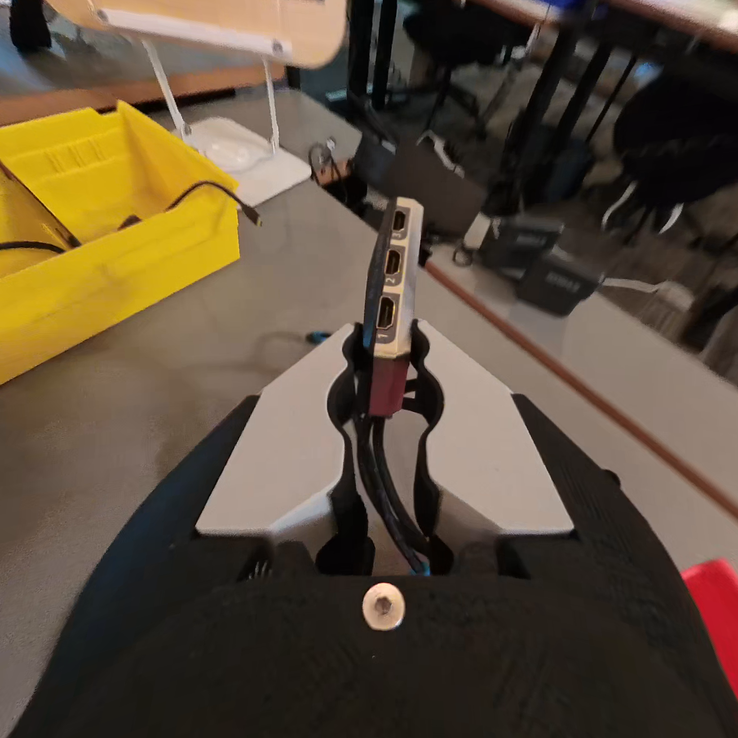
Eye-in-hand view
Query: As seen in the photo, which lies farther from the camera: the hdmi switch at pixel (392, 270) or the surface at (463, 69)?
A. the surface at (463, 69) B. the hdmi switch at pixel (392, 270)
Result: A.
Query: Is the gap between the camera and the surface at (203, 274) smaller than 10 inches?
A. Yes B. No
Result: B.
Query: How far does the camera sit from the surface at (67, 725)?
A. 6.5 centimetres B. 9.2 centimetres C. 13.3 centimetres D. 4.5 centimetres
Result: D.
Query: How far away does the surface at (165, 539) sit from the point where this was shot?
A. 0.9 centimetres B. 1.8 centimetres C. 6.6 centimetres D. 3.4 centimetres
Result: C.
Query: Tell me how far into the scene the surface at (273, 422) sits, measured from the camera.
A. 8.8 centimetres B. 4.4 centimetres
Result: A.
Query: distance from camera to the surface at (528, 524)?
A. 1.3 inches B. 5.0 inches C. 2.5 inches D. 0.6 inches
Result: C.
